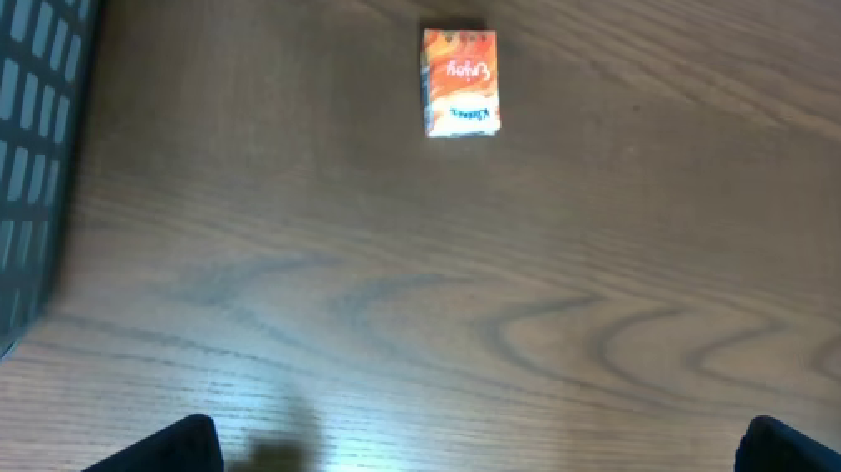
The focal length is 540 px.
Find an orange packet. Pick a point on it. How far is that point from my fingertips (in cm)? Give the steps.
Where the fingertips would meet: pixel (471, 446), depth ≈ 9.5 cm
Orange packet: pixel (461, 88), depth ≈ 38.9 cm
Ahead = object depth - fingertip depth = 38.9 - 9.5 = 29.4 cm
Right of the fingertips ≈ -1.0 cm
Down from the fingertips ≈ -15.4 cm
Distance = sqrt(ahead^2 + right^2 + down^2) = sqrt(29.4^2 + (-1.0)^2 + (-15.4)^2) = 33.2 cm
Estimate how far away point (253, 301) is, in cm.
38.8
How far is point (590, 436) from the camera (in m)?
0.456
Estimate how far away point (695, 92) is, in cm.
47.7
